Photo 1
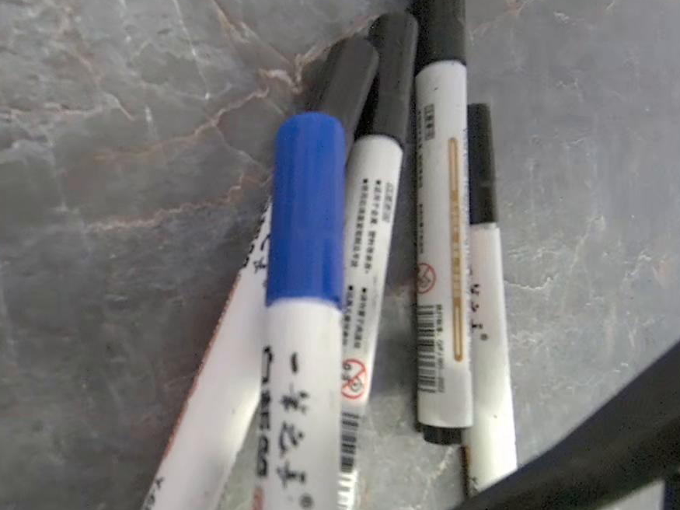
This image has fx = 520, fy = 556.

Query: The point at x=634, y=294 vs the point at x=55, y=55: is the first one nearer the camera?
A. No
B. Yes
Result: A.
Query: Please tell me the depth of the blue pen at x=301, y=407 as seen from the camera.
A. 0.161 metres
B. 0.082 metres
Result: B.
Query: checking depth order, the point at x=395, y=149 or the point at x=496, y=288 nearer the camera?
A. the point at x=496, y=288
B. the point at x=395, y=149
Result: B.
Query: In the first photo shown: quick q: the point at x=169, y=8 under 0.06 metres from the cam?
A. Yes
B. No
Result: B.
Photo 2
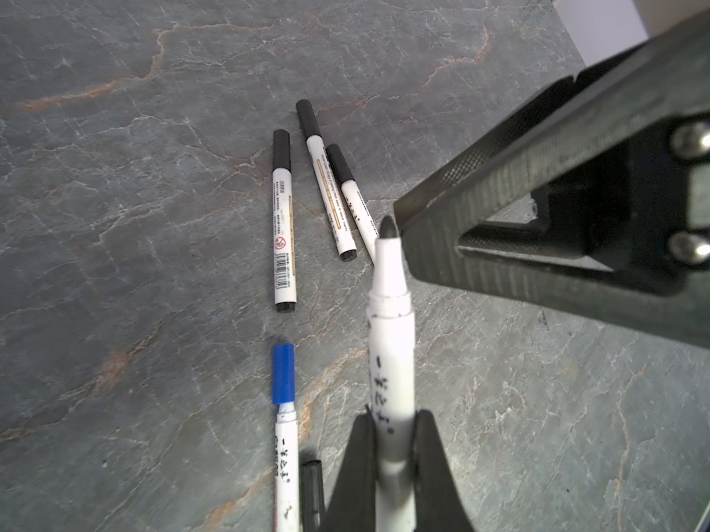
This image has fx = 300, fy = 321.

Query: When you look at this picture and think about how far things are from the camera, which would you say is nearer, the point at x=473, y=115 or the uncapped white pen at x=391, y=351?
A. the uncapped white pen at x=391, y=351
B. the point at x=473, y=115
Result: A.
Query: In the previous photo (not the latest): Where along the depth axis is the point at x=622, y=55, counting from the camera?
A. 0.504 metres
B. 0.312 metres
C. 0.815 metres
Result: B.
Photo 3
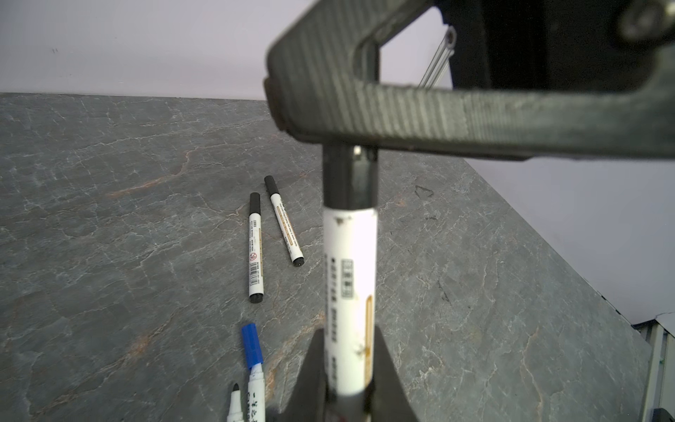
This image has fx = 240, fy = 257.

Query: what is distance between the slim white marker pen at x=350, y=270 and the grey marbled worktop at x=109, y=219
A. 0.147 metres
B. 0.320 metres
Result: B.
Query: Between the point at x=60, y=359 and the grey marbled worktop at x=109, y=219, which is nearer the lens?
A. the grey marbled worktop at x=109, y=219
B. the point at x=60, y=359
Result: B.
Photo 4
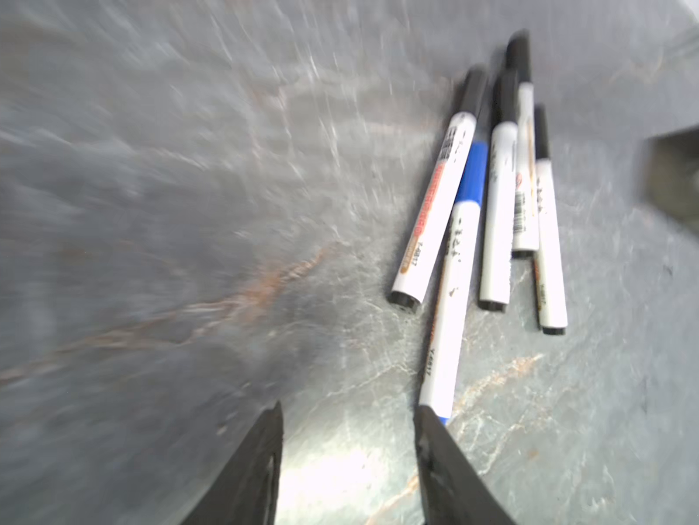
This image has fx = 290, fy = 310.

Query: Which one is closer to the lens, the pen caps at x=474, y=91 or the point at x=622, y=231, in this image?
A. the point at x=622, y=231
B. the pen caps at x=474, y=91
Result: B.
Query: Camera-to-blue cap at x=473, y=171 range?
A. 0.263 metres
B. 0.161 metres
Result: B.
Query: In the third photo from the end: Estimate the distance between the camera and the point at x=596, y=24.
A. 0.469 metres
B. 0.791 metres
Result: A.
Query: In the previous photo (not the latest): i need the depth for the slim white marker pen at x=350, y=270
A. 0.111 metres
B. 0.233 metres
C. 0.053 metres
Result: C.
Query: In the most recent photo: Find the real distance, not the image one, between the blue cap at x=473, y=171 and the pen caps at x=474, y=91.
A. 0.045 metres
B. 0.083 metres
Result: A.
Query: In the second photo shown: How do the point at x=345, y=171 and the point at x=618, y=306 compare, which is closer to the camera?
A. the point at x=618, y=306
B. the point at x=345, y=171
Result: A.
